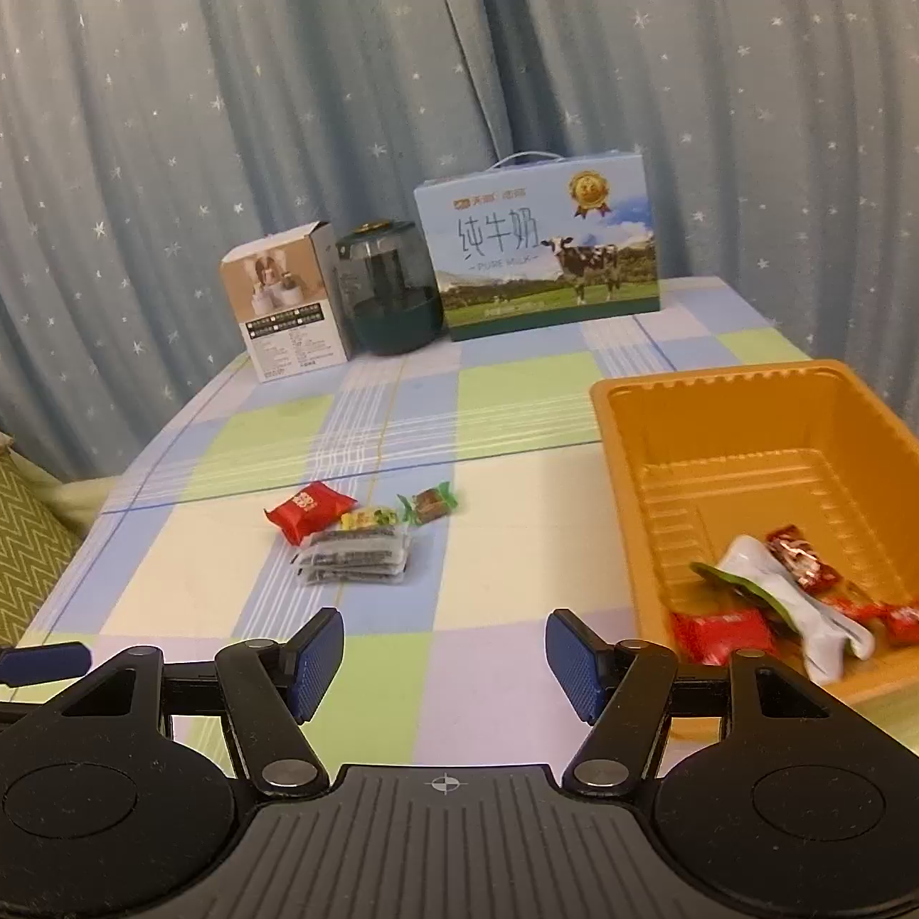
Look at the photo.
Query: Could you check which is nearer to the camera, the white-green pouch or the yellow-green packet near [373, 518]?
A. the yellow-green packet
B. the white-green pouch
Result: B. the white-green pouch
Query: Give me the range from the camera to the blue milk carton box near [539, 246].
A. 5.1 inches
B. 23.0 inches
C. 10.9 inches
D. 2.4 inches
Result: B. 23.0 inches
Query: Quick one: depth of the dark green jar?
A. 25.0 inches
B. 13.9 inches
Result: A. 25.0 inches
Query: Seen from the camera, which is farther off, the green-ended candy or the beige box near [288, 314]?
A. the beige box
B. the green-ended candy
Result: A. the beige box
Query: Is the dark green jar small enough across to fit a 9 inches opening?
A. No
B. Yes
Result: B. Yes
